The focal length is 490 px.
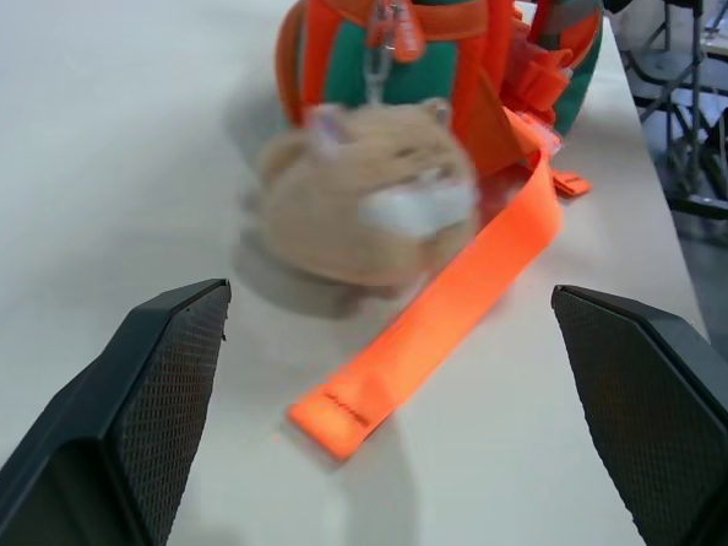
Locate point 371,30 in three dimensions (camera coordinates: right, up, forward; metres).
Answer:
(0.003, 0.095, 0.187)

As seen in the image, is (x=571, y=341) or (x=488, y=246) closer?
(x=571, y=341)

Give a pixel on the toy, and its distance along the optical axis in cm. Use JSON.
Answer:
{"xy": [364, 198], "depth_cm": 15.4}

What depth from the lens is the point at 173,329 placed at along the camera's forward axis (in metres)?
0.074

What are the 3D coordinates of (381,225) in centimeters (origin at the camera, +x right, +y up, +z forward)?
(0.6, 1.5, 15.3)

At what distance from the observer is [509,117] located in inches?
9.26

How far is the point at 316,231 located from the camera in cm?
16.5

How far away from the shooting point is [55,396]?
0.202ft

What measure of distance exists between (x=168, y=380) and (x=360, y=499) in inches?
3.86

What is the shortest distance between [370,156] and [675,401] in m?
0.112

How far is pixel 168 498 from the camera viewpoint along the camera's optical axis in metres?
0.072

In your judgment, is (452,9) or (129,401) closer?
(129,401)

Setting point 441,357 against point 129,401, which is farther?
point 441,357

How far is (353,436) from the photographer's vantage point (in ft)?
0.534

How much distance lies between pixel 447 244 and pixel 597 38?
0.195 meters

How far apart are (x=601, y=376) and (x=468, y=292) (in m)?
0.118

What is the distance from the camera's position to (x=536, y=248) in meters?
0.216

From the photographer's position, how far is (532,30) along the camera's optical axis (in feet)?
0.811
